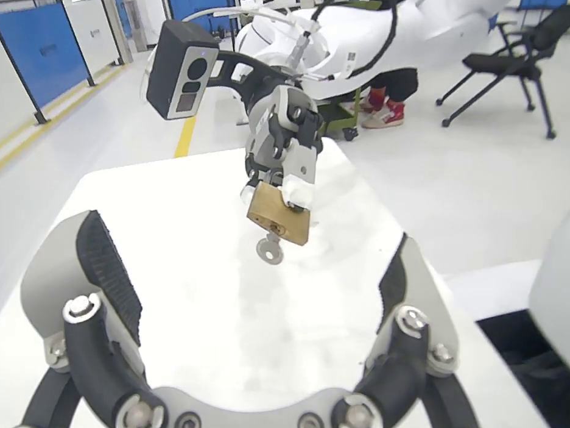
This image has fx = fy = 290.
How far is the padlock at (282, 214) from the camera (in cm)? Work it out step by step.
Actual span ≈ 4.5 cm
Edges: (252, 198), (309, 229)
Span in the image = √((309 − 252)² + (229 − 198)²) = 65 px
Distance from the camera = focal length × actual span / span in the image = 290 × 4.5 / 65 = 20.1 cm
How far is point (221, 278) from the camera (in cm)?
39.9
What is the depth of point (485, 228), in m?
1.25
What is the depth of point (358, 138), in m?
1.97
